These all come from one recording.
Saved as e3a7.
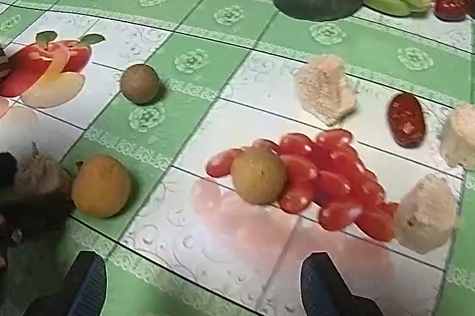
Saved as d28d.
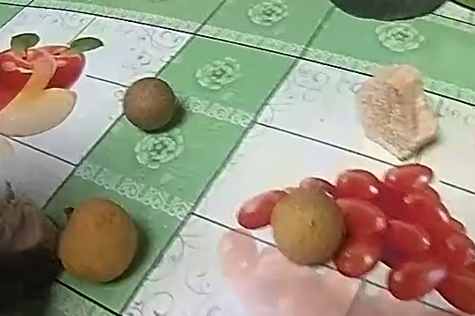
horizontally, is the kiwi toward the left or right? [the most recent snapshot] left
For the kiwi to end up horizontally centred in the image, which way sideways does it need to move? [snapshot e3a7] right
